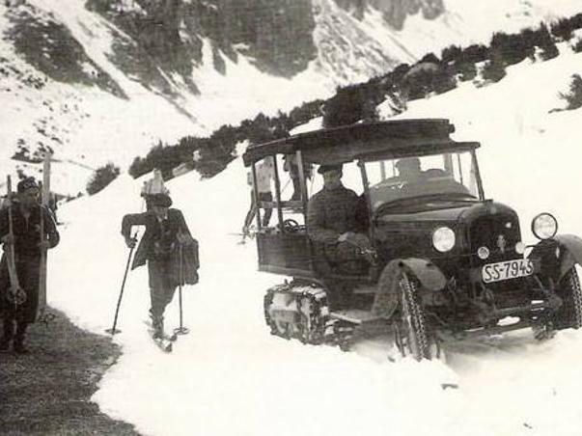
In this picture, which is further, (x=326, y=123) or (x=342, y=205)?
(x=326, y=123)

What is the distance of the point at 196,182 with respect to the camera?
2289 cm

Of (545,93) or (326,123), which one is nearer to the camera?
(545,93)

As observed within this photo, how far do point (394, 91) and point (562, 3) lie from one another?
2505cm

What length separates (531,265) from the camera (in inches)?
274

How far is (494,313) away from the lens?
21.5 ft

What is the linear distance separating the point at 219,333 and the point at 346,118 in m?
11.2

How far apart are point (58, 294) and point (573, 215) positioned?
345 inches

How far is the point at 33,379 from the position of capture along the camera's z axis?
24.1 feet

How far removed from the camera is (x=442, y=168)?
8126 millimetres

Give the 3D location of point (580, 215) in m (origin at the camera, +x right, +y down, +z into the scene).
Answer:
(3.97, -0.03, 10.55)

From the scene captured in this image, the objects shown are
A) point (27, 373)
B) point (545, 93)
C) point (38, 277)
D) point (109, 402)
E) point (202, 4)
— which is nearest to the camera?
point (109, 402)

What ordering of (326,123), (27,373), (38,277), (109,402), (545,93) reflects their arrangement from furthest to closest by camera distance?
(326,123) > (545,93) > (38,277) > (27,373) > (109,402)

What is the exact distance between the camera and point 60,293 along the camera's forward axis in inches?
547

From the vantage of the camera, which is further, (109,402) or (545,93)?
(545,93)

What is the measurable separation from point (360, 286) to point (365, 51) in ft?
224

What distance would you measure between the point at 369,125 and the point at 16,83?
33109 millimetres

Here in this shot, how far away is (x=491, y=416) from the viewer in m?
5.09

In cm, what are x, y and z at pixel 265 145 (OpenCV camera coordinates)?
(-28, -82, 867)

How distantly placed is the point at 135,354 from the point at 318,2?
69.9 metres

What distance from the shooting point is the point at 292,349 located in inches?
326

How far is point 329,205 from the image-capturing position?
25.7 feet

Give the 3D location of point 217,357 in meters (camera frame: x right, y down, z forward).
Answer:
(-0.75, 1.43, 7.94)
